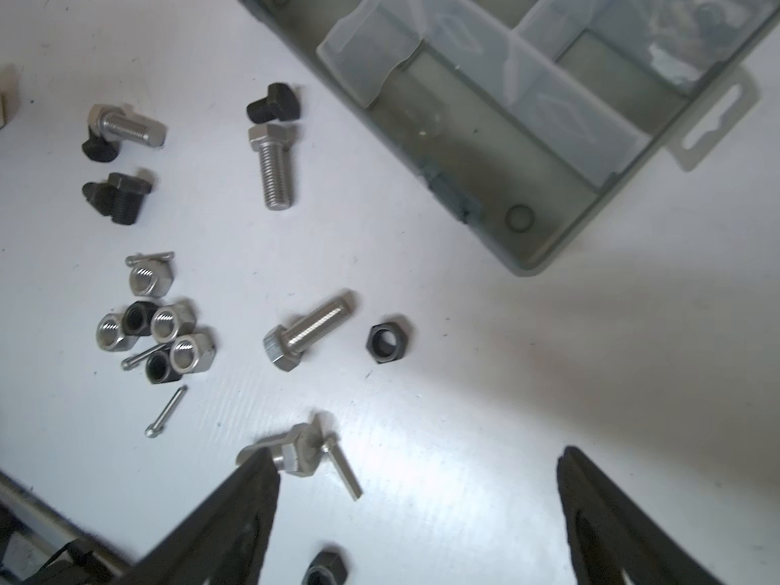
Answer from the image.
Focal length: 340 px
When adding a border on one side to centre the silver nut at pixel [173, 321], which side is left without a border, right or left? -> Right.
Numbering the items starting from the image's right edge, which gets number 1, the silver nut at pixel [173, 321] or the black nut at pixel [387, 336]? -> The black nut.
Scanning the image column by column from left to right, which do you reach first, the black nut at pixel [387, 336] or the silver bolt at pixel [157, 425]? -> The silver bolt.
